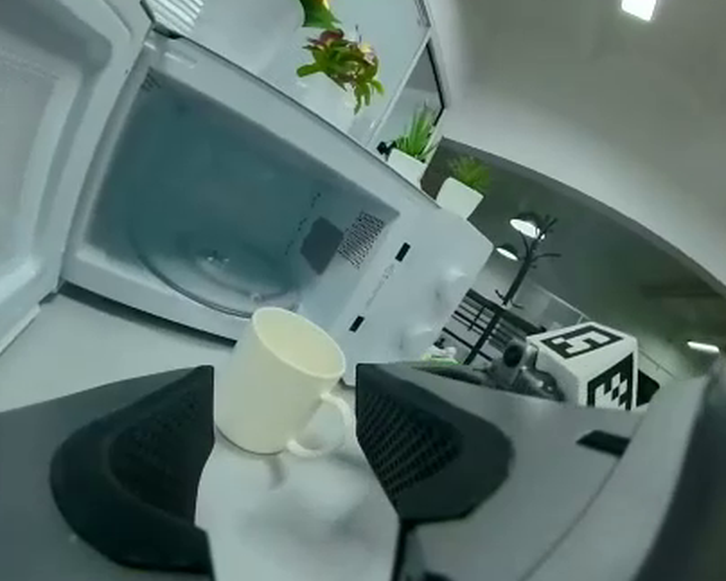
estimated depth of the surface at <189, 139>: 33 cm
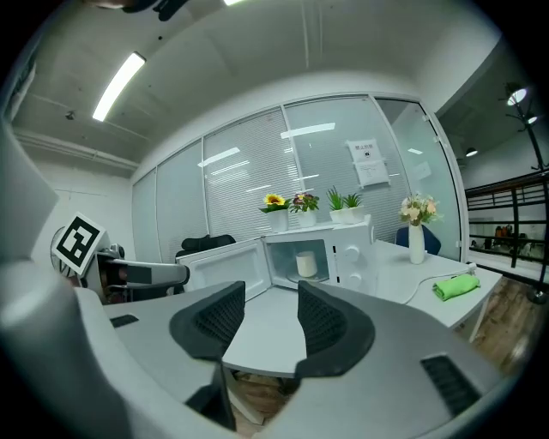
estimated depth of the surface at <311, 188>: 114 cm
